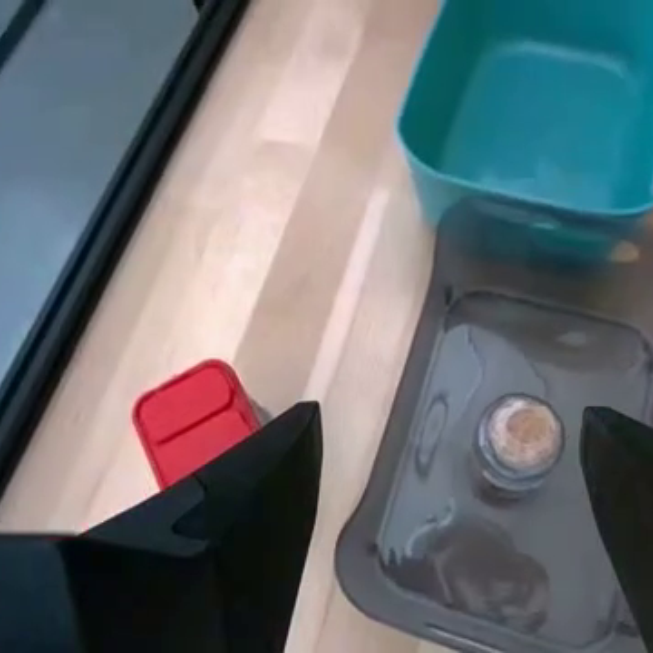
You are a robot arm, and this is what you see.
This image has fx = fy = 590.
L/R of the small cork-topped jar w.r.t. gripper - Right.
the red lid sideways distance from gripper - Left: 9 centimeters.
